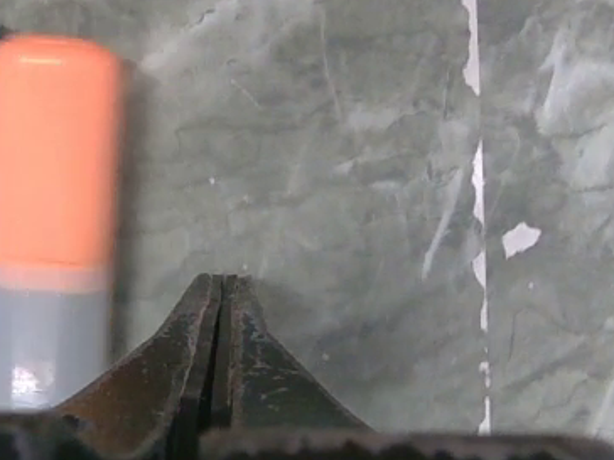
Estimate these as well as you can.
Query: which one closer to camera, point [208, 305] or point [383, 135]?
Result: point [208, 305]
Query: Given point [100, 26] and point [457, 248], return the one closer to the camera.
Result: point [100, 26]
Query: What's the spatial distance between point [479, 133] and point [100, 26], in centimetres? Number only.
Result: 8.2
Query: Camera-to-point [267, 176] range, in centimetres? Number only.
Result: 15.1
